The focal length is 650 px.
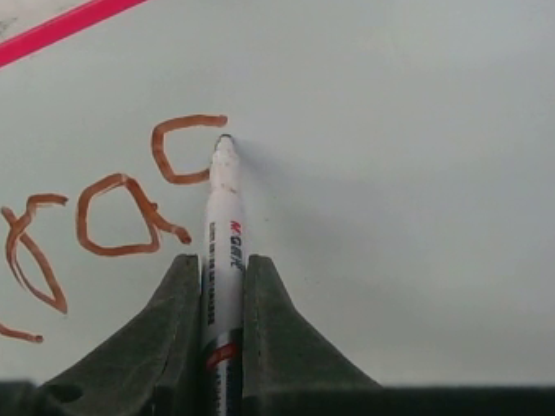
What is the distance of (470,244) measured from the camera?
19.5 cm

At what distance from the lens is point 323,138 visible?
0.592 ft

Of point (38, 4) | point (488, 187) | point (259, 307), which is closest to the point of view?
point (259, 307)

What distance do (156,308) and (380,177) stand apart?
0.10m

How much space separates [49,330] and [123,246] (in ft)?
0.14

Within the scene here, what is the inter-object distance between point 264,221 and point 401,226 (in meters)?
0.04

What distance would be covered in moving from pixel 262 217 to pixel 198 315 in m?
0.09

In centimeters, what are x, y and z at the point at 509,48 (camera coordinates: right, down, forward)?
(6.1, -4.2, 17.0)

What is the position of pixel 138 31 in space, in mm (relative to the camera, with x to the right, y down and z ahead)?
(-37, -47, 167)

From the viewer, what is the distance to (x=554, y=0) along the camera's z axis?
16.5 centimetres

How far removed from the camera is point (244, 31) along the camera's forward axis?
16.7cm

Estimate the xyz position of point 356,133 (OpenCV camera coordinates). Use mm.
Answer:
(22, -21, 180)

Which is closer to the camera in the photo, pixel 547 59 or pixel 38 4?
pixel 547 59

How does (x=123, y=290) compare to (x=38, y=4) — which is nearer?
(x=123, y=290)

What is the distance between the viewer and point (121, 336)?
0.09 meters

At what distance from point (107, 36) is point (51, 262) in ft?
0.24

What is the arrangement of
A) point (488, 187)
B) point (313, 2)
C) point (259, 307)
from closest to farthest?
point (259, 307) < point (313, 2) < point (488, 187)

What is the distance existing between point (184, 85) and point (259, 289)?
79mm

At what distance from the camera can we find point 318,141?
0.594ft

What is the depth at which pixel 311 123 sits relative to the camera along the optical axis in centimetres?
17.9

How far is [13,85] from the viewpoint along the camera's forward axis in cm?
17.4

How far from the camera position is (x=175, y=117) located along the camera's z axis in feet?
0.58

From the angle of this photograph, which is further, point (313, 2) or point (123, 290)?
point (123, 290)
